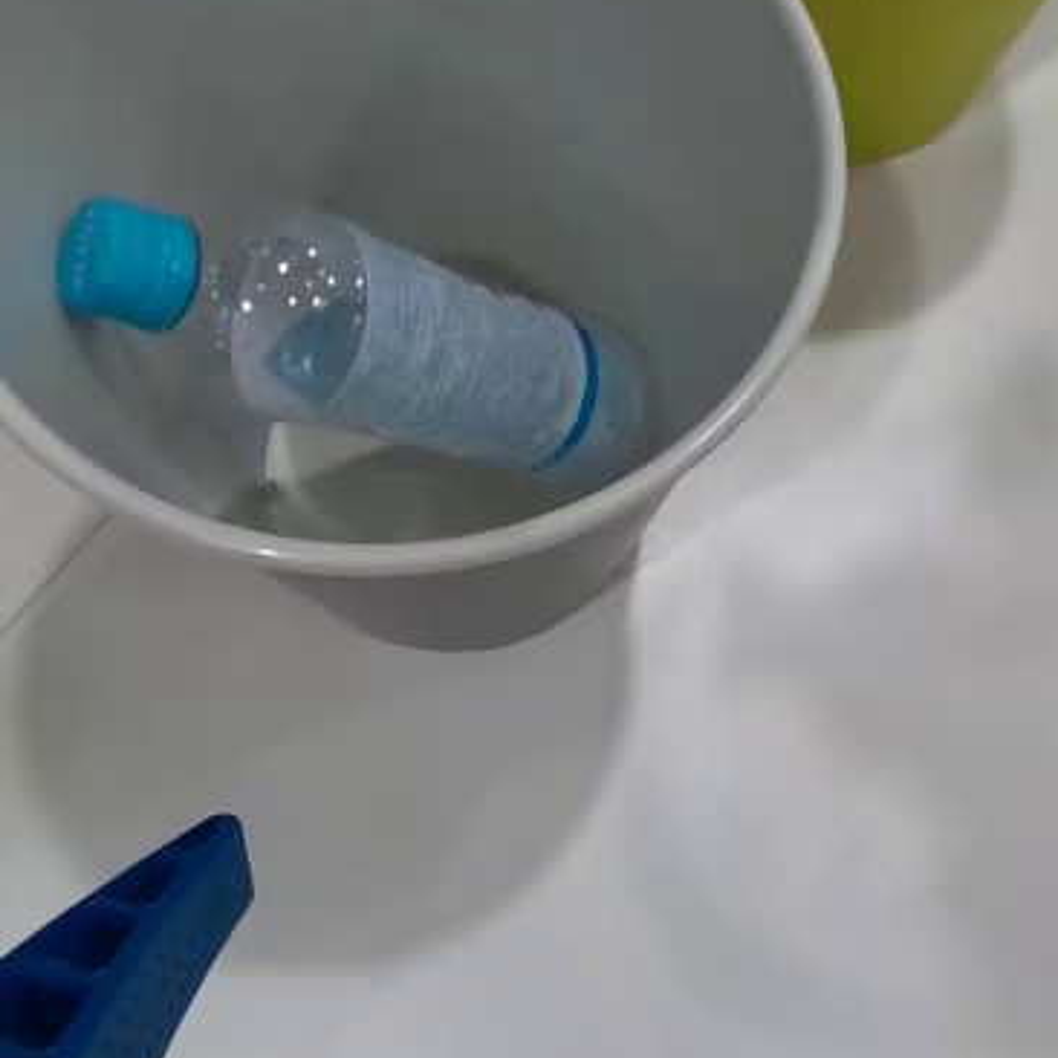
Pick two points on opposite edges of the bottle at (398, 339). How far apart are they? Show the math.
Real size ≈ 18.0 cm
Edge pixels: (60, 277), (646, 385)
Apparent size = sqrt((646 - 60)^2 + (385 - 277)^2) = 596 px
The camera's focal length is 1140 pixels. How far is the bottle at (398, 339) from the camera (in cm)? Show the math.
Distance from the camera = focal length * real size / apparent size = 1140 * 18.0 / 596 = 34.4 cm
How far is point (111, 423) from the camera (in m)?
0.299
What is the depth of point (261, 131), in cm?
36.1
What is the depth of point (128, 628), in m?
0.430
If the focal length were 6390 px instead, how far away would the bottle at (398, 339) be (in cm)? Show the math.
Distance from the camera = focal length * real size / apparent size = 6390 * 18.0 / 596 = 193.0 cm
